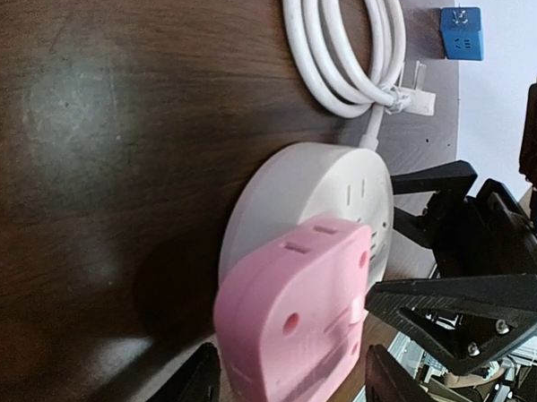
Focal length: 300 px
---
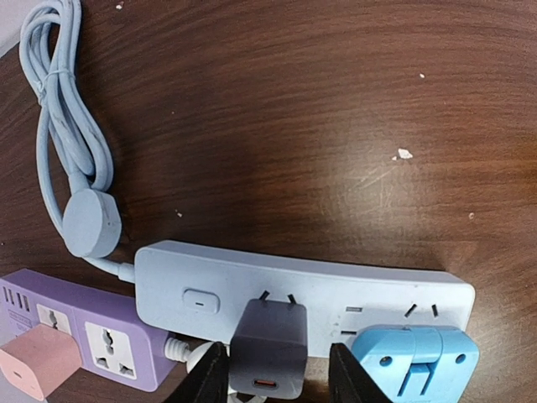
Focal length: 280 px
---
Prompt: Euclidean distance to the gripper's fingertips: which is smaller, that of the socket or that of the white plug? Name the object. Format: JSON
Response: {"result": "socket"}

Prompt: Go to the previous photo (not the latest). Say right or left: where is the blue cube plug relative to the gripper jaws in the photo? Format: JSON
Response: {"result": "right"}

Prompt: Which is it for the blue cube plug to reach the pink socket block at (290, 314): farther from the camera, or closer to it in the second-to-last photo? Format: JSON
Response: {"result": "closer"}

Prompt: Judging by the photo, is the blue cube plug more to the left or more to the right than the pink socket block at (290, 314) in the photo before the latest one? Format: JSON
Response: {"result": "right"}

